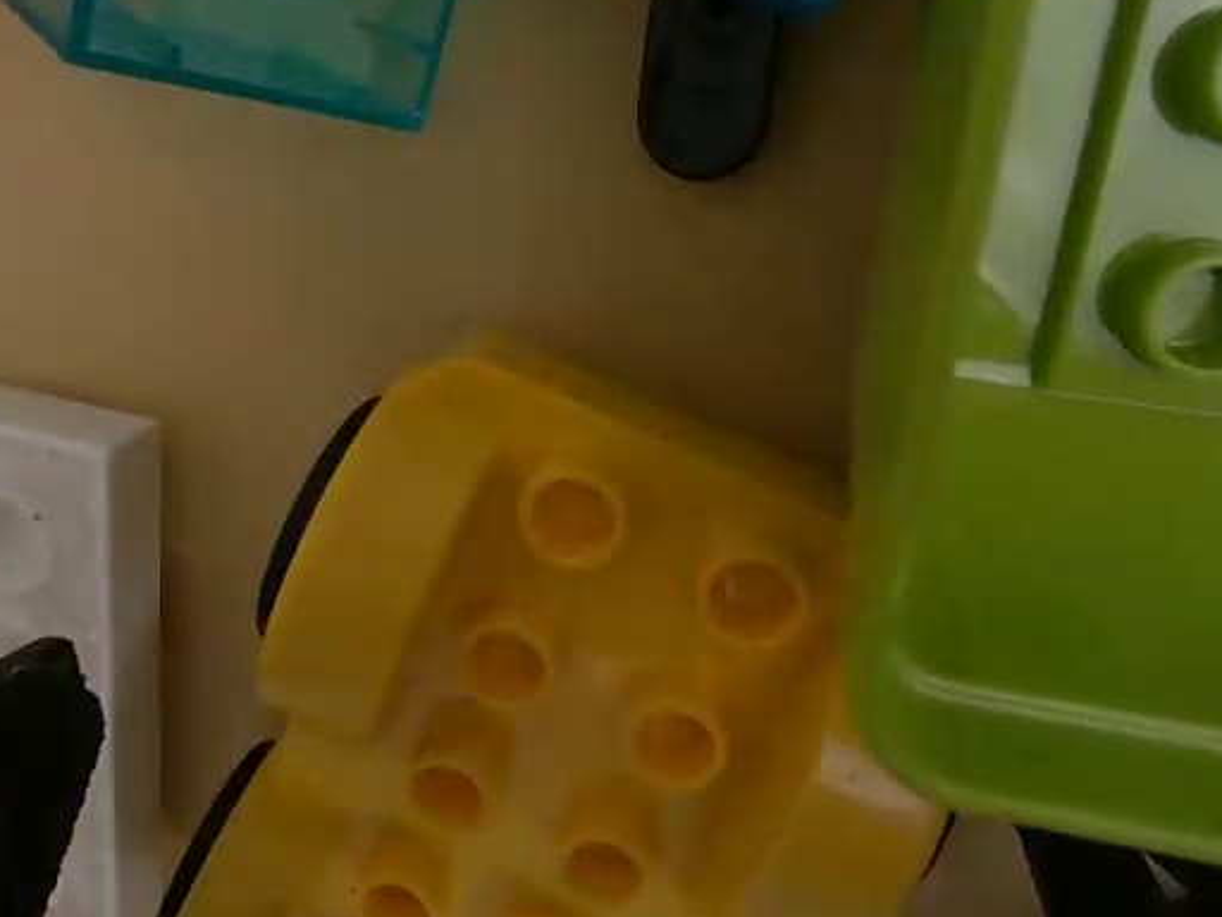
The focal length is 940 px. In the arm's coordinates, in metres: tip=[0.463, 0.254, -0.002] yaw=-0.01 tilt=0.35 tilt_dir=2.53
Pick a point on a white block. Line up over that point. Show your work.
White block: at (15, 612)
Spot straight below the gripper: (540, 695)
Gap right in the image ~ -0.063 m
Gap up in the image ~ 0.000 m
Image right, in the arm's axes = (cos(yaw), sin(yaw)) = (cos(-0.01), sin(-0.01)) = (1.000, -0.010)
Image up, in the arm's axes = (-sin(yaw), cos(yaw)) = (0.010, 1.000)
Move = gap right * image right + gap up * image up = -0.063 * (1.000, -0.010) + 0.000 * (0.010, 1.000) = (-0.063, 0.001) m
Goal = tip + move = (0.463, 0.254) + (-0.063, 0.001) = (0.400, 0.255) m
Length of the move = sqrt((-0.063)**2 + 0.001**2) = 0.063 m
Lined up already (within 0.02 m)? 0.063 >= 0.02, so no
